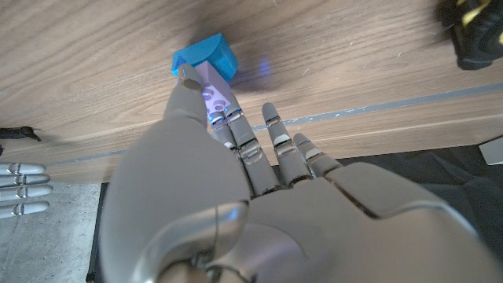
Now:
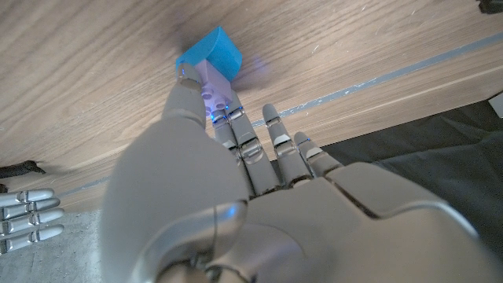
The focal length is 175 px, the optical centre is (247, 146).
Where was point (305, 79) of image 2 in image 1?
[296, 96]
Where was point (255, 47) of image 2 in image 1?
[249, 61]
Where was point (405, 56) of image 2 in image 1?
[392, 91]
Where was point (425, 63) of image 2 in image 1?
[413, 101]
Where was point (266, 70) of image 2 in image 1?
[259, 82]
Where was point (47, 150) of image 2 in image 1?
[45, 120]
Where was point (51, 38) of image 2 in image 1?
[60, 22]
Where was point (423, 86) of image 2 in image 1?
[412, 121]
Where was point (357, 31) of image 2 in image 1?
[346, 63]
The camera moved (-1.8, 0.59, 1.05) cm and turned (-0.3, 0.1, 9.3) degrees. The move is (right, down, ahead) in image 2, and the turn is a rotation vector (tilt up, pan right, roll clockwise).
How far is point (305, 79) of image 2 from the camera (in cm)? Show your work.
Same point in image 1: (296, 96)
Lens distortion: small, but non-square pixels can throw off triangulation
Estimated depth ~ 20.6 cm
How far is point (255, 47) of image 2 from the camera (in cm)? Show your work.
Same point in image 1: (249, 61)
Lens distortion: small, but non-square pixels can throw off triangulation
Estimated depth ~ 15.4 cm
